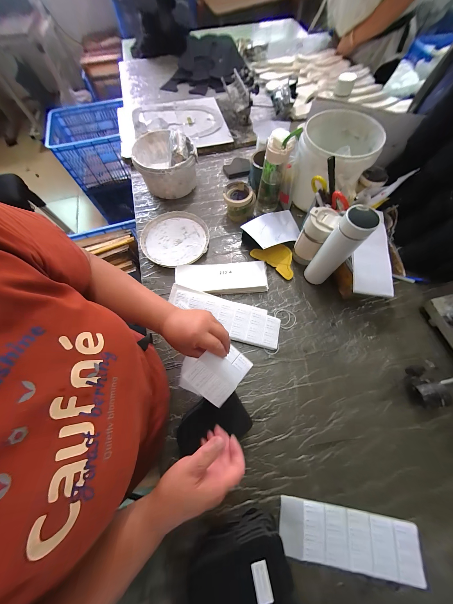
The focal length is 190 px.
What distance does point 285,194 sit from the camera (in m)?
0.62

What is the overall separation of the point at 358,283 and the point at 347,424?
0.33 m

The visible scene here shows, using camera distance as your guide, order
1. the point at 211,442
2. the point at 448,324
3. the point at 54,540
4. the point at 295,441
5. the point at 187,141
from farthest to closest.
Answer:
the point at 187,141, the point at 448,324, the point at 295,441, the point at 211,442, the point at 54,540

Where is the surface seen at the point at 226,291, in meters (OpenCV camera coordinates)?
(-0.001, -0.030, 0.549)

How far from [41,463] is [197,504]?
17.5cm

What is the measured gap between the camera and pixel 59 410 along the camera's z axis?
0.570ft

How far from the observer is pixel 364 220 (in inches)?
14.44

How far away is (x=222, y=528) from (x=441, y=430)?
49.8cm

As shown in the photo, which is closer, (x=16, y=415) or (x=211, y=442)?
(x=16, y=415)

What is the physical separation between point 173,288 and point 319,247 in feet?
1.32

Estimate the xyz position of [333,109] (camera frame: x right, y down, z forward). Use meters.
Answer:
(0.300, -0.540, 0.537)

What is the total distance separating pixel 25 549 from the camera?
0.446ft

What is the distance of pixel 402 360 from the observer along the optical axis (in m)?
0.48

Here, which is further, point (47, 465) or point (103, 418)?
point (103, 418)

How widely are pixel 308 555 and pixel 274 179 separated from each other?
2.861ft

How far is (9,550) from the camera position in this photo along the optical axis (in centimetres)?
13.0

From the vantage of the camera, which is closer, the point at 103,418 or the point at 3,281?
the point at 3,281

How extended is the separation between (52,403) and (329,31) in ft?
6.62

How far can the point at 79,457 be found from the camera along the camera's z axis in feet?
0.58

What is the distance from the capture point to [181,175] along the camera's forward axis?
624 millimetres

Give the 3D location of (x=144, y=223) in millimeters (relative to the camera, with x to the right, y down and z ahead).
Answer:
(-275, -266, 644)

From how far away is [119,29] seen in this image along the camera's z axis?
145.6 cm

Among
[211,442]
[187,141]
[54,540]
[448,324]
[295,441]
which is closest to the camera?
[54,540]
